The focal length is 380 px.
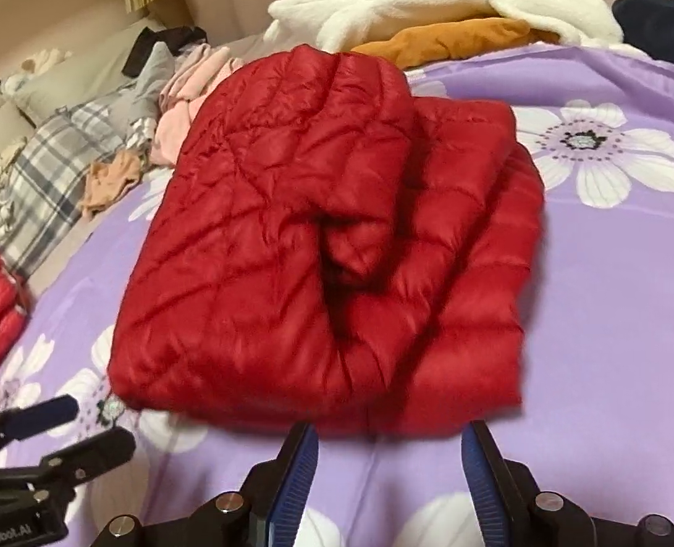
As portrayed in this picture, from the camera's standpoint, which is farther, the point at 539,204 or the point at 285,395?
the point at 539,204

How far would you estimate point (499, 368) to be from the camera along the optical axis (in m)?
0.149

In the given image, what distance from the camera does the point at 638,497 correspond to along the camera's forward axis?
108 mm

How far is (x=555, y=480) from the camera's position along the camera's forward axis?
13.3 cm

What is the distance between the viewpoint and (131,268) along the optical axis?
0.442 metres

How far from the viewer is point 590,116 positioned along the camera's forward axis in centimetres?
36.1

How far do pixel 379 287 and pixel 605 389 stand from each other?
0.419 ft

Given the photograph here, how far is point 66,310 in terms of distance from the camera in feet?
1.490

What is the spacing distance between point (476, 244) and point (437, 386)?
0.239ft

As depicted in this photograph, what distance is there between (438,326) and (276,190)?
9.6 cm

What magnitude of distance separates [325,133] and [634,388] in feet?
0.670

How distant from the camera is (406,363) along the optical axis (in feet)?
0.510

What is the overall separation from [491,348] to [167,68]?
32.34 inches

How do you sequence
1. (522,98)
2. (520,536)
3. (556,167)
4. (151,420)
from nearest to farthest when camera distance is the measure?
(520,536) < (151,420) < (556,167) < (522,98)

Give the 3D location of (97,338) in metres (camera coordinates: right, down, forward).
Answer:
(-0.267, 0.058, 0.360)

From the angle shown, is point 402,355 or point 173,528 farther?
point 402,355

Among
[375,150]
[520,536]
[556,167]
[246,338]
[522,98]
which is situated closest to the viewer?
[520,536]

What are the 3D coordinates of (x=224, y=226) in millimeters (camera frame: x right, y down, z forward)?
(-55, -24, 181)

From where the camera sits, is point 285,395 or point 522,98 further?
point 522,98

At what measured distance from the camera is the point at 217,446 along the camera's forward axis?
210mm

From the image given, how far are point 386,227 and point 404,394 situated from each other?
0.072 m

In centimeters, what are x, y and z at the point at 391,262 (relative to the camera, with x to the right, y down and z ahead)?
(2.4, -0.5, 16.8)

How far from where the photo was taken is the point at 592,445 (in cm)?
13.6
